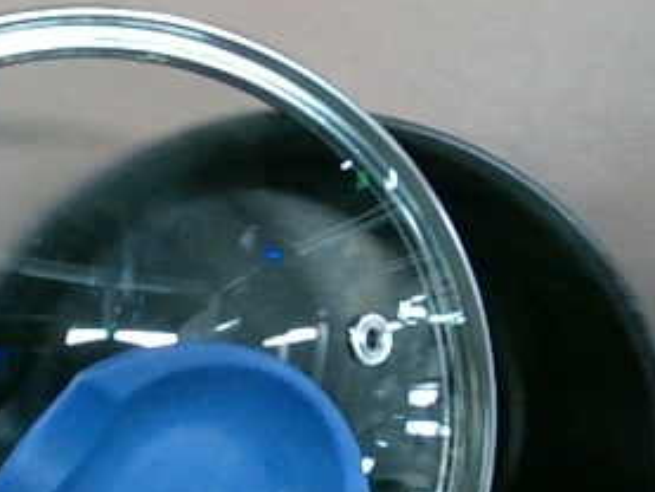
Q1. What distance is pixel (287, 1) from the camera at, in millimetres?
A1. 284 millimetres

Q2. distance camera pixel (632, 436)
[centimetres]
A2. 25.4 centimetres

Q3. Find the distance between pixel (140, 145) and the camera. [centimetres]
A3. 27.7 centimetres

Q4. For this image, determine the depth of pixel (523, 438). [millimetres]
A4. 264 millimetres

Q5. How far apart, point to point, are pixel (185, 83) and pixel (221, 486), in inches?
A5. 6.6 inches

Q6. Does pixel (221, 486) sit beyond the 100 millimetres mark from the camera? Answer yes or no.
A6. yes

